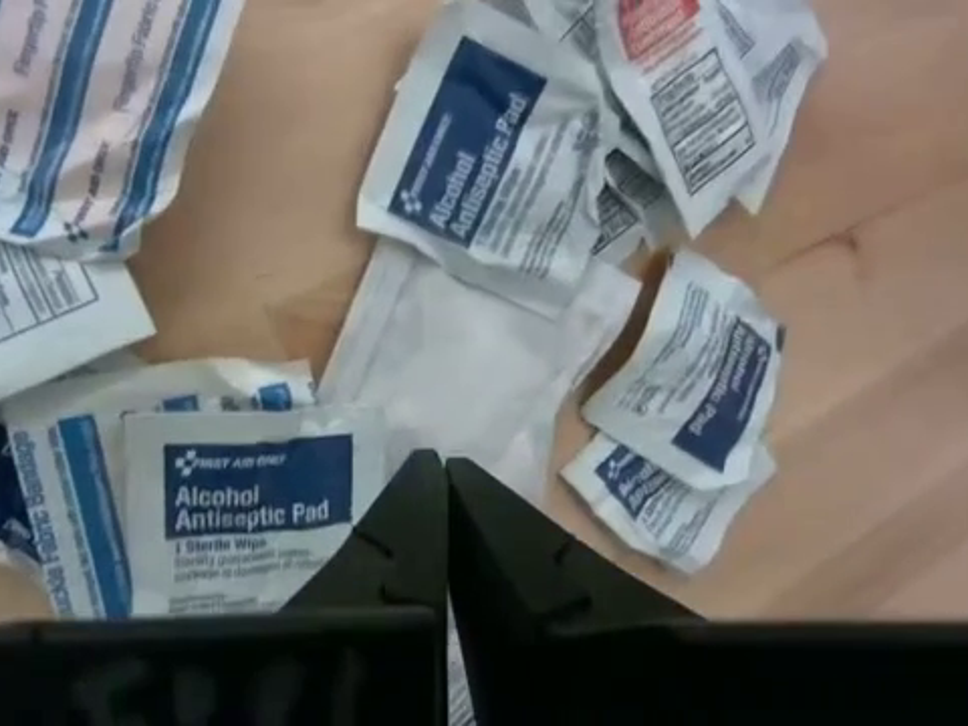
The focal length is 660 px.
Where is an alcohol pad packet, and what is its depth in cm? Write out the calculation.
Pixel: (682, 402)
Edges: (654, 463), (754, 297)
Span in pixels = sqrt((754 - 654)^2 + (463 - 297)^2) = 194 px
Physical span ≈ 5.1 cm
Distance = focal length * physical span / span in pixels = 660 * 5.1 / 194 = 17.4 cm
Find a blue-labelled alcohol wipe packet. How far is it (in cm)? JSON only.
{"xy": [257, 485], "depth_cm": 13.3}
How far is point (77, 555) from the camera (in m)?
0.125
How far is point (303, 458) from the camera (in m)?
0.135
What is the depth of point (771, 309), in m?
0.175
